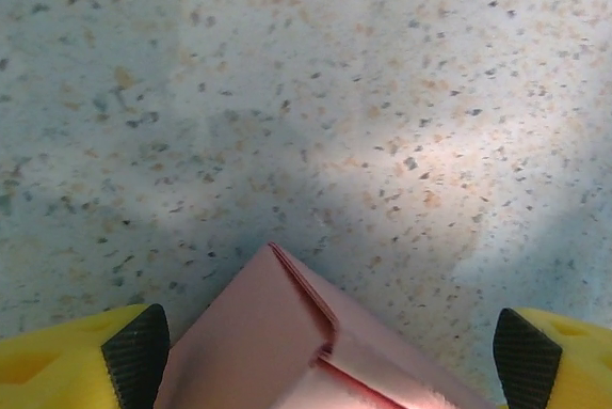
Distance, please: fingertips to the pink paper box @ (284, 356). Roughly 2 centimetres.
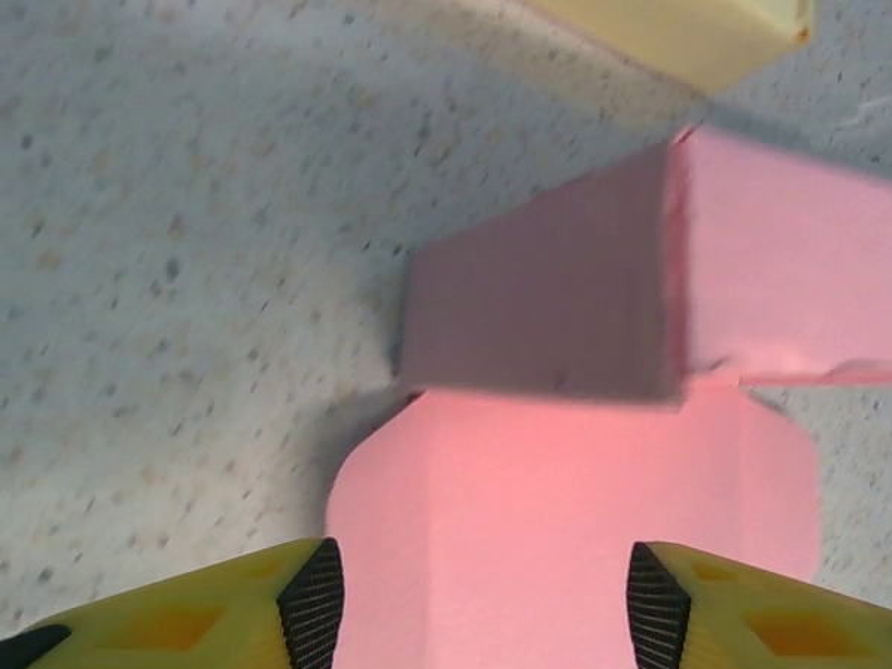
Distance, please: fingertips to the pink paper box @ (487, 517). Roughly 9 centimetres.
